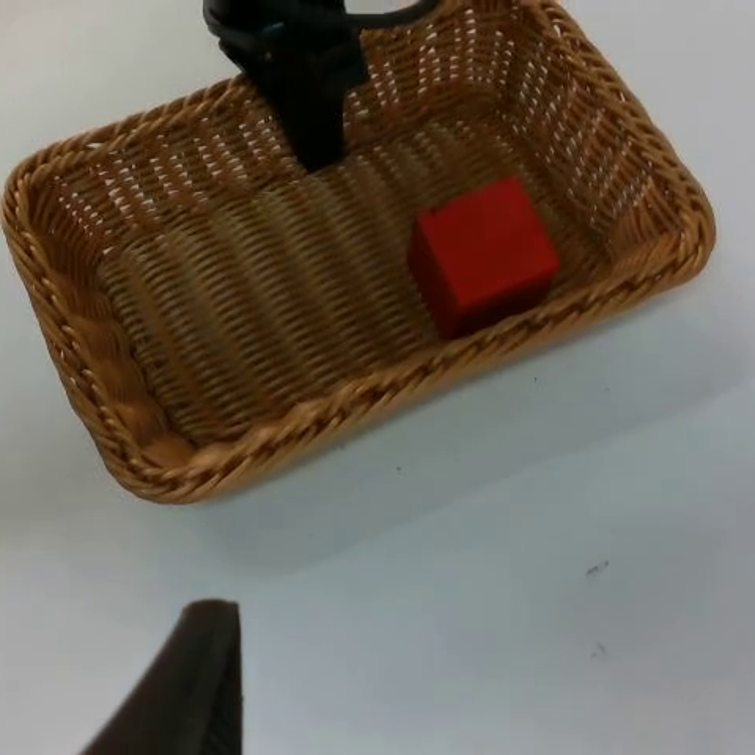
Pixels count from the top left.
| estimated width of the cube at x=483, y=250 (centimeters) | 6.4 |
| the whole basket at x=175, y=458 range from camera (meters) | 0.427 |
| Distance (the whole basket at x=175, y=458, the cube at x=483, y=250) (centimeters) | 16.7 |
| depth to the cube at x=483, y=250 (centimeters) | 43.1 |
